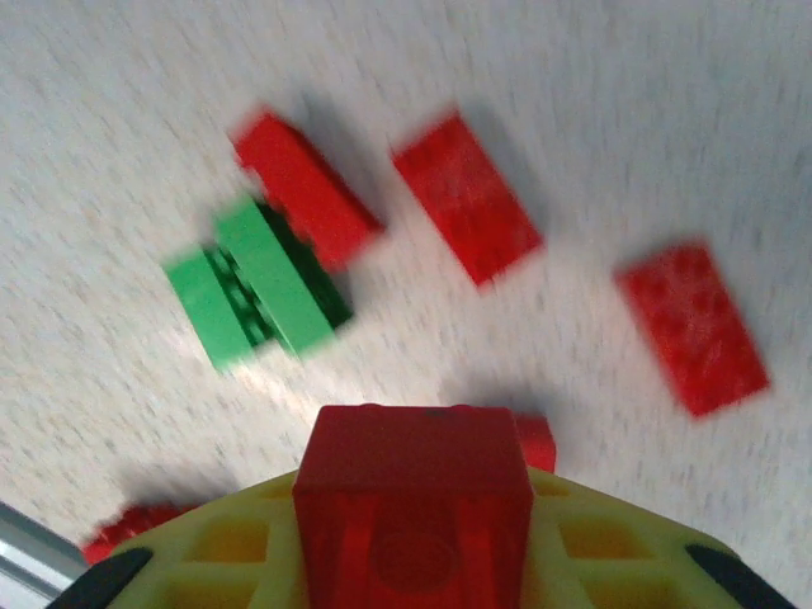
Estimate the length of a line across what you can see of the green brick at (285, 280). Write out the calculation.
Physical size ≈ 6.0 cm
Endpoints: (239, 205), (322, 340)
Size in pixels = sqrt((322 - 239)^2 + (340 - 205)^2) = 158 px
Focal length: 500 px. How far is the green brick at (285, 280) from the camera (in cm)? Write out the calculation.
Distance = focal length * physical size / size in pixels = 500 * 6.0 / 158 = 19.0 cm
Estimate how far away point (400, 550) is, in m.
0.066
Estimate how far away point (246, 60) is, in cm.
20.9
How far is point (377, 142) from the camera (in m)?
0.207
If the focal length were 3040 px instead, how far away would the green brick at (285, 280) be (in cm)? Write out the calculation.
Distance = focal length * physical size / size in pixels = 3040 * 6.0 / 158 = 115.4 cm
